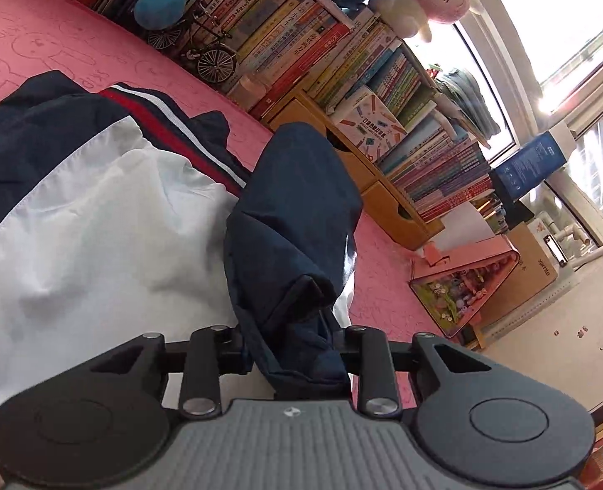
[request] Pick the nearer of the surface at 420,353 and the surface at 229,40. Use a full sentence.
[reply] Between the surface at 420,353 and the surface at 229,40, the lens is nearest to the surface at 420,353.
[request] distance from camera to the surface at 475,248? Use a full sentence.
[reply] In camera coordinates, the surface at 475,248 has a depth of 61.0 cm.
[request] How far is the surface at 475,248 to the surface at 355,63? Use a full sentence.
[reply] The surface at 355,63 lies at a distance from the surface at 475,248 of about 45.8 cm.
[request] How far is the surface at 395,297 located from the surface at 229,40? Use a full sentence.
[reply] Measured point to point, the surface at 395,297 and the surface at 229,40 are 51.7 cm apart.
